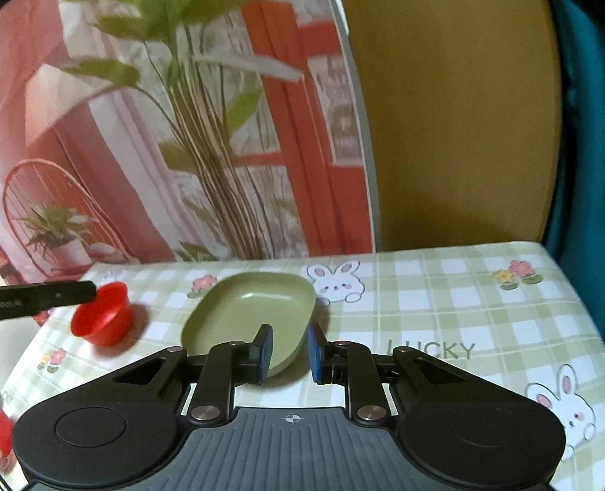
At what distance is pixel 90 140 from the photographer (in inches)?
14.57

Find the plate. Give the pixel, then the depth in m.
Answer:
(242, 306), 0.364 m

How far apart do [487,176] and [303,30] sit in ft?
1.04

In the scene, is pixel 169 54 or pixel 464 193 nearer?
pixel 169 54

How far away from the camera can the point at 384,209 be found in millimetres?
396

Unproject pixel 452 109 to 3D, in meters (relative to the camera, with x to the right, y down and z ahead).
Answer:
(0.213, -0.203, 0.287)

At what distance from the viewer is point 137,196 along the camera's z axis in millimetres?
459

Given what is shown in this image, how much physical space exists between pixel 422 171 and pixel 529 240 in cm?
23.0

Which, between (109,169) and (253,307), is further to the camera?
(109,169)

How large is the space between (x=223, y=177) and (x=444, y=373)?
407 millimetres

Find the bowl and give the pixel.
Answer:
(104,315)

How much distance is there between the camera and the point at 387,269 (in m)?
0.37

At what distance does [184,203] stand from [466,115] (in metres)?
0.46

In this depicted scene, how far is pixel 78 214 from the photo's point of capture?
495 mm

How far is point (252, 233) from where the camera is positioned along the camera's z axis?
0.48 meters

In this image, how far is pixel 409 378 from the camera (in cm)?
6.9

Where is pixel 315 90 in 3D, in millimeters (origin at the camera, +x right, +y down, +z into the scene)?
(32, -214, 302)

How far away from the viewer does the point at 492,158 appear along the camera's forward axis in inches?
11.92

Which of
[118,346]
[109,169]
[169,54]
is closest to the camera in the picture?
[169,54]
